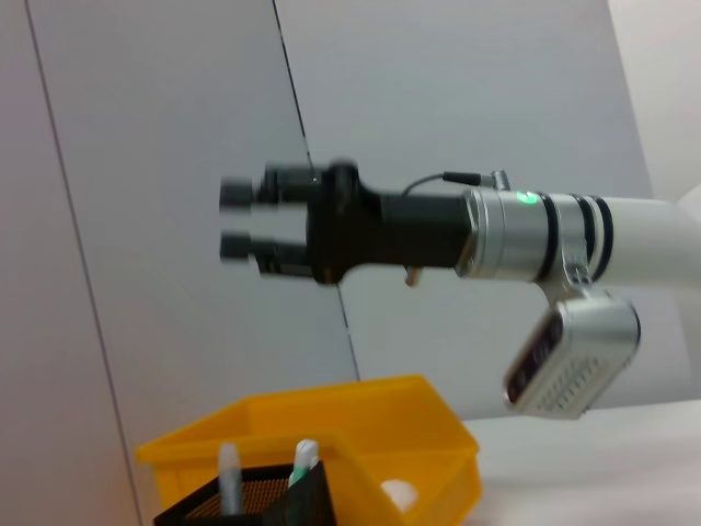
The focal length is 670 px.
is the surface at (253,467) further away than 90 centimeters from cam No.
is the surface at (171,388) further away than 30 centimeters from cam Yes.
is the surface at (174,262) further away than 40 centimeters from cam Yes.
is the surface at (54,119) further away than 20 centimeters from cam Yes.
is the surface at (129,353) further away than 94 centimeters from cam No.
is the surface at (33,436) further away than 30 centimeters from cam Yes.
